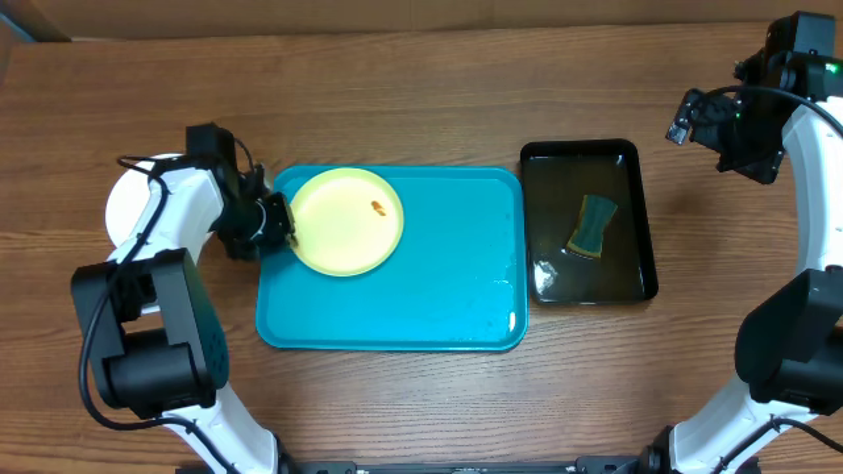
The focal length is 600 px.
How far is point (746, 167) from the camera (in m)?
0.726
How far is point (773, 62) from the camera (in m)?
0.633
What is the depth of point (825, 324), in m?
0.446
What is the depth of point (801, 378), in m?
0.480
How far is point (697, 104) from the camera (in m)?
0.741
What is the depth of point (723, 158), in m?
0.736
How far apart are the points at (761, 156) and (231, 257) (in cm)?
69.3
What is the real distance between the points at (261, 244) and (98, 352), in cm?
35.3
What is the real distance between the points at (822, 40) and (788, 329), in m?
0.328
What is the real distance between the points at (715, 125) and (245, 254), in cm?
62.6
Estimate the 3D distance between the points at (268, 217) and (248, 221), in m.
0.043
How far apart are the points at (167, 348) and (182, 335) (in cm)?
2.0
